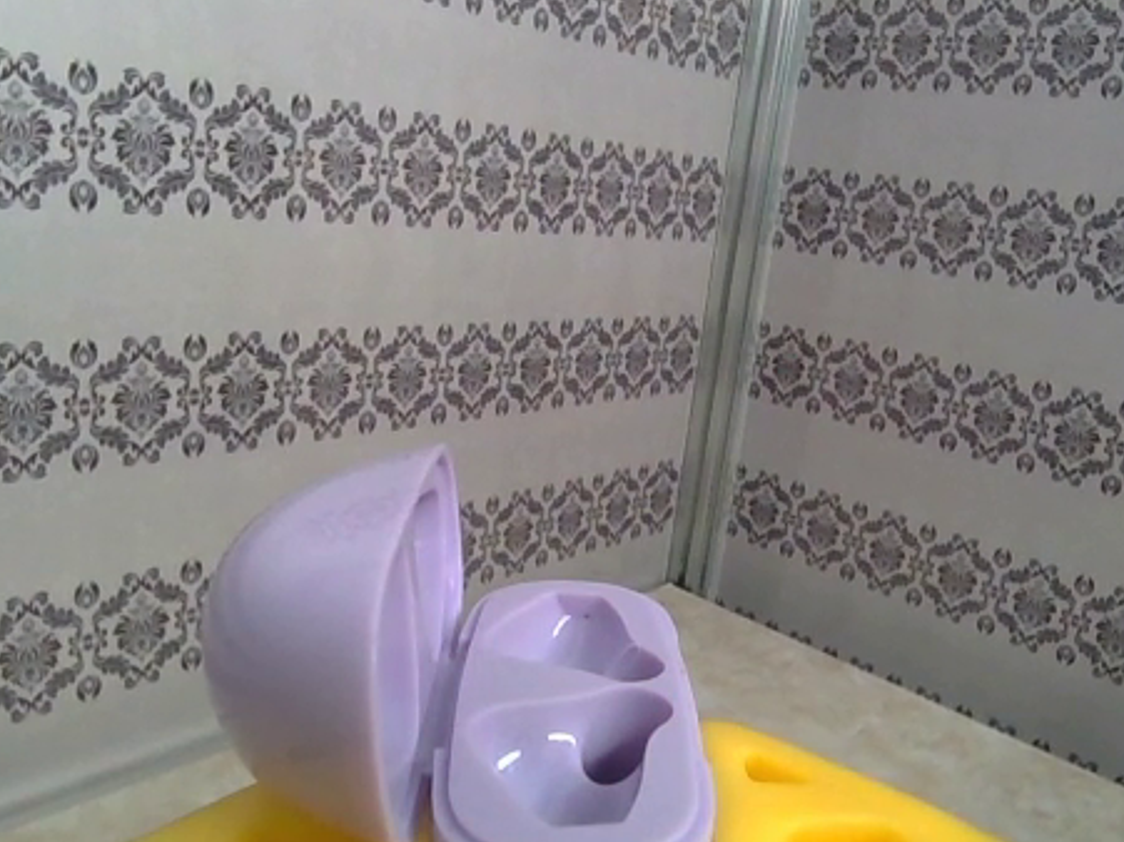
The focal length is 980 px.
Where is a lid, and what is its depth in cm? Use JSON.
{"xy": [332, 614], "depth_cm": 6.5}
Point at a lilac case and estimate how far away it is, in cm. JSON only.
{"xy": [547, 726], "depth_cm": 8.0}
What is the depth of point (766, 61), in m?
0.817
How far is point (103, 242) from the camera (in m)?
0.490
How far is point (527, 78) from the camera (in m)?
0.663
